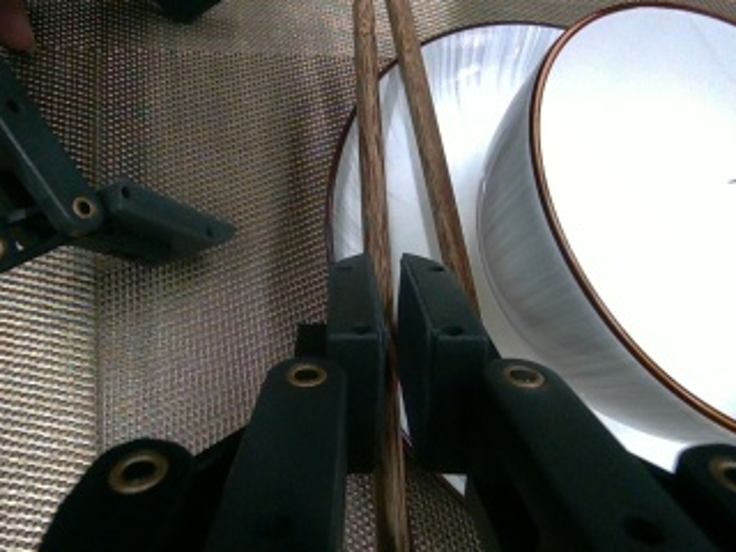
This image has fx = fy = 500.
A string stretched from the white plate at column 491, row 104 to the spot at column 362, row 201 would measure 8.9 centimeters.
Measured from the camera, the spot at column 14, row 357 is 13.1 centimeters away.
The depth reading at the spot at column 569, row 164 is 13.5 centimeters.
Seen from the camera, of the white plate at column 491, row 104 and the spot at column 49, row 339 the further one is the white plate at column 491, row 104.
